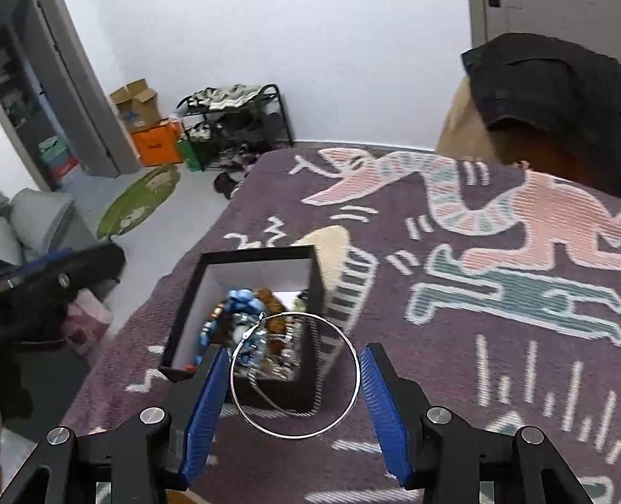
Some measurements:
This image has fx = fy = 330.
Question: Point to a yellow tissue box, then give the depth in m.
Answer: I'd need a view that shows the yellow tissue box, and this one doesn't.

Question: How much distance separates the camera from the box @ 191,307?
Answer: roughly 0.255 m

Question: How far back from the lens is the surface at 218,301?
Answer: roughly 0.287 m

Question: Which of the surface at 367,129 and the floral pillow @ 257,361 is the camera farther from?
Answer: I can't answer that: there isn't a floral pillow in the photo.

